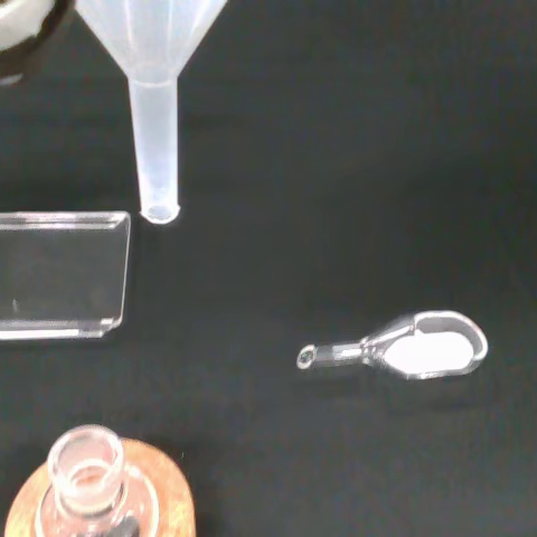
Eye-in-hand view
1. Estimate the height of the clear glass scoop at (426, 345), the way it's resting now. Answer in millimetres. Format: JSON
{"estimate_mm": 27}
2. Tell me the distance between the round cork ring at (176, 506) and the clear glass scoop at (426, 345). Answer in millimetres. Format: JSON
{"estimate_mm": 168}
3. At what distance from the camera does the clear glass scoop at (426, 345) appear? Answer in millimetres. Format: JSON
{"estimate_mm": 386}
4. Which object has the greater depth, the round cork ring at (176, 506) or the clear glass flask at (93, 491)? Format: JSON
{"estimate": "round cork ring"}
